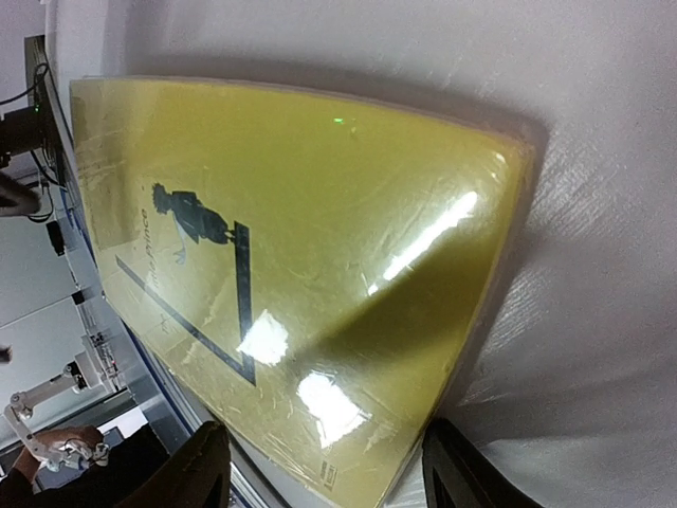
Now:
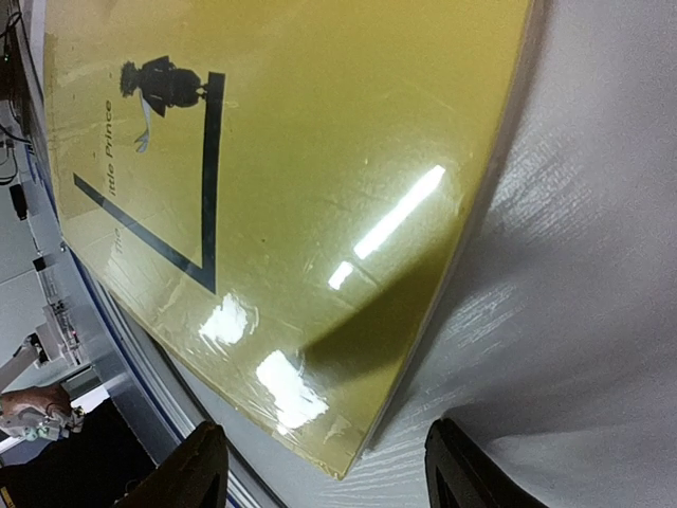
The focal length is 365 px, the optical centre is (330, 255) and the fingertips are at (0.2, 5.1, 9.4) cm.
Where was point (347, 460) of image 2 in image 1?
out of view
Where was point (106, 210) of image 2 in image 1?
[150, 296]
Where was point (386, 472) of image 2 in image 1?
out of view
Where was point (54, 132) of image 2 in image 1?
[92, 213]
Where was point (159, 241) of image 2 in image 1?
[202, 336]
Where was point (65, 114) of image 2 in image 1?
[102, 203]
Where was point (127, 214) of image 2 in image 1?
[171, 306]
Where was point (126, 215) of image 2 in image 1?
[170, 306]
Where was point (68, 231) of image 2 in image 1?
[113, 294]
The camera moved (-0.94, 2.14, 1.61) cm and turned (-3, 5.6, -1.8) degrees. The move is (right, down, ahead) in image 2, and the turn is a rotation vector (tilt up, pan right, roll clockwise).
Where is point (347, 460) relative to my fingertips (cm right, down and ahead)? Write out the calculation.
Match in image 1: out of view, so can't triangulate
Estimated depth ~ 10.6 cm
Right of the camera ~ 0.5 cm
Down from the camera ~ 6.7 cm
From the fingertips = (right, down, depth) - fingertips = (0.5, 6.7, 10.6) - (0.2, 5.1, 9.4) = (0.3, 1.6, 1.2) cm
Would closing now pinch that exact spot? no
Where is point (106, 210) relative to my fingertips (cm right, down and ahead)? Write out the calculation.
Match in image 1: (150, 296)
Lens distortion: too large to triangulate
Estimated depth ~ 13.8 cm
Right of the camera ~ -9.8 cm
Down from the camera ~ -2.0 cm
From the fingertips = (right, down, depth) - fingertips = (-9.8, -2.0, 13.8) - (0.2, 5.1, 9.4) = (-10.0, -7.1, 4.4) cm
Would closing now pinch that exact spot? no
